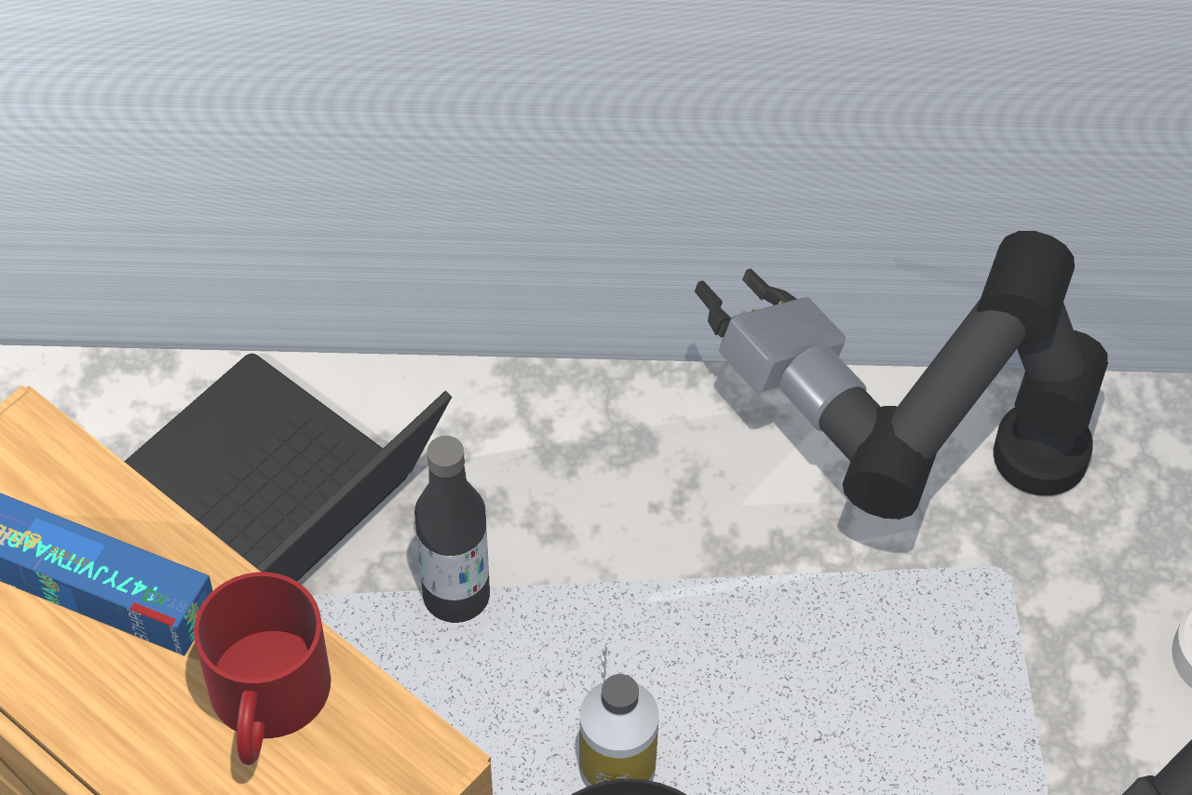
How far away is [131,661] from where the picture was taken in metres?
1.625

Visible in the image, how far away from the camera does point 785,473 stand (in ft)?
7.372

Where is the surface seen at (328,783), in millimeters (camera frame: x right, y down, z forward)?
(-173, 249, 1576)

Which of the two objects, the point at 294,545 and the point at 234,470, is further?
the point at 234,470

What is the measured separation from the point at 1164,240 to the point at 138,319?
1003mm

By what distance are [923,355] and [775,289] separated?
293 mm

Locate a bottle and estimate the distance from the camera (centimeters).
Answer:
(617, 732), 197.3 centimeters

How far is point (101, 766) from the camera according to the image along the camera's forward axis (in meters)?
1.581

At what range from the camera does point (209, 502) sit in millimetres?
2208

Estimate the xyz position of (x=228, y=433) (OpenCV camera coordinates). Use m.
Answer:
(-0.339, 0.033, 2.252)

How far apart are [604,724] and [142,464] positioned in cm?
53.6

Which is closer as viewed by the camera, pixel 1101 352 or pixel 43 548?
pixel 43 548

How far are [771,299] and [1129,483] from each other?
37.2 centimetres

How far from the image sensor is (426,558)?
2.078 meters

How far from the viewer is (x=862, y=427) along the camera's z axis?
2.085 metres

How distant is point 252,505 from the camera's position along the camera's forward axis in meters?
2.207

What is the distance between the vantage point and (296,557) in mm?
2057

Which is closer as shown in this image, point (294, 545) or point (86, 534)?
point (86, 534)
